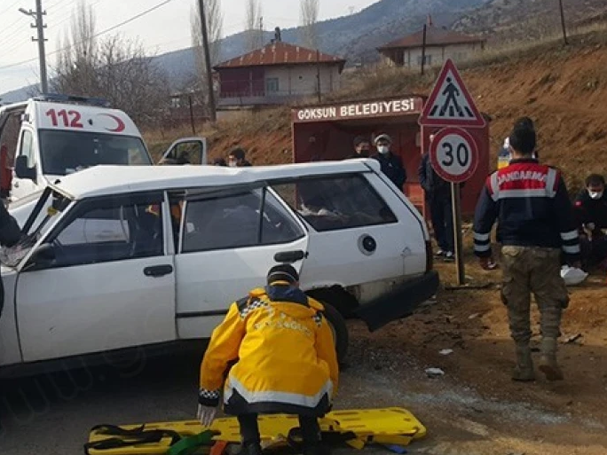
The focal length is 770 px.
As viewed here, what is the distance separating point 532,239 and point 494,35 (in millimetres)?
60087

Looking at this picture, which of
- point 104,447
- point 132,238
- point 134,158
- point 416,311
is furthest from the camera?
point 134,158

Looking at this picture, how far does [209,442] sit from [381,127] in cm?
1008

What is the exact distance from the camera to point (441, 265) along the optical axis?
10.2 meters

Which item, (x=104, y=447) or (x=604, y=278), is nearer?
(x=104, y=447)

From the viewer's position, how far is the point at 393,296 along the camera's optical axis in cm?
621

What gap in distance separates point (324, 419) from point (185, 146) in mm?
7670

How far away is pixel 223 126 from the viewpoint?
31.1 metres

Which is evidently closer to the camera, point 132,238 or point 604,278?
point 132,238

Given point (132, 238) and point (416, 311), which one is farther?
point (416, 311)

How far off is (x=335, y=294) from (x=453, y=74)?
3.40 metres

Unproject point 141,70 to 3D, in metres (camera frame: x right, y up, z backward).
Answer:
(-9.02, 8.77, -42.22)

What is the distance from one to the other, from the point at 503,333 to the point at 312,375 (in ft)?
11.9

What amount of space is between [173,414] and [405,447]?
5.33 feet

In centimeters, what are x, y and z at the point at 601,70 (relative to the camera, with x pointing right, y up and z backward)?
(670, 356, -1812)

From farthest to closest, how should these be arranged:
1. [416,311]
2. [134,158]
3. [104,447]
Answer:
1. [134,158]
2. [416,311]
3. [104,447]

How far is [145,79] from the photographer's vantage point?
138 ft

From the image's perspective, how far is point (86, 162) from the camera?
11379mm

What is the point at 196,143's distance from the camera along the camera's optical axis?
1175cm

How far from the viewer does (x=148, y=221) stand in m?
5.67

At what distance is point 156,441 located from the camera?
4741 millimetres

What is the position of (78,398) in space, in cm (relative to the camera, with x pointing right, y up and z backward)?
(-170, -130, -571)

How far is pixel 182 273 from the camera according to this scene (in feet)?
18.3
